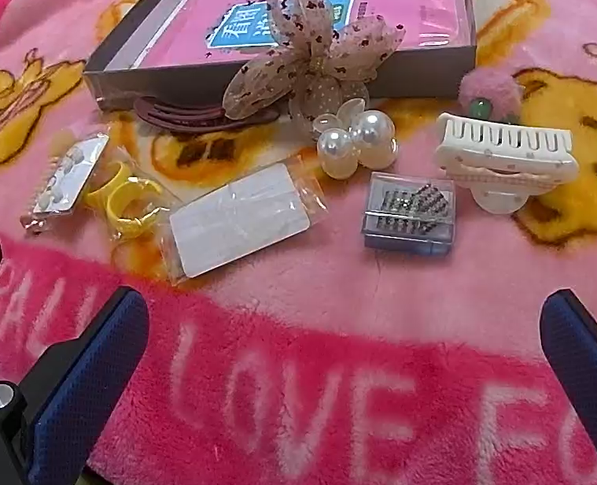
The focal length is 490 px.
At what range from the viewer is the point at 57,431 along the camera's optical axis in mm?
73

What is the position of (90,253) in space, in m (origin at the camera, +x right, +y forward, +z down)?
(-0.126, 0.274, 0.011)

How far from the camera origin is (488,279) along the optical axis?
21.2 centimetres

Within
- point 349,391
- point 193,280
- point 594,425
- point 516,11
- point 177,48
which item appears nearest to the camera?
point 594,425

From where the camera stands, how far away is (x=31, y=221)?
11.37 inches

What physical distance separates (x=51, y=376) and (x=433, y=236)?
178 mm

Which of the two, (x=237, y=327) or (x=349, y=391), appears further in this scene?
(x=237, y=327)

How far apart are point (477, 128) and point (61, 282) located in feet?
0.821

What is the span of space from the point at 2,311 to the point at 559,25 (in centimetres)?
45.9

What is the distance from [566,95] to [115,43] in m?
0.373

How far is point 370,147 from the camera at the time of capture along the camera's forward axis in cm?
25.5

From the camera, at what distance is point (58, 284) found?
266 mm

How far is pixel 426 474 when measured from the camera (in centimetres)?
17.6

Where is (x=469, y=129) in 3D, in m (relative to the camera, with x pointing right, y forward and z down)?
(0.085, 0.225, -0.055)

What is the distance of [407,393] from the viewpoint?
0.193 m

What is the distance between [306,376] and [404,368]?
0.043 meters

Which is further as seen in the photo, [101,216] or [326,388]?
[101,216]

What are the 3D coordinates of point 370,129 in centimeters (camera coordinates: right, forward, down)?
(3.8, 25.2, -6.0)

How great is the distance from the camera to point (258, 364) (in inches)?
8.54

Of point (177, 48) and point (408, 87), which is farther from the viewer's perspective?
point (177, 48)

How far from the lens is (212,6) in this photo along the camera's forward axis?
44.8 centimetres

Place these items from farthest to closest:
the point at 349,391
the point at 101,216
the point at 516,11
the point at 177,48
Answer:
1. the point at 177,48
2. the point at 516,11
3. the point at 101,216
4. the point at 349,391

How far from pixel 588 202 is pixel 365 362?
0.143 metres
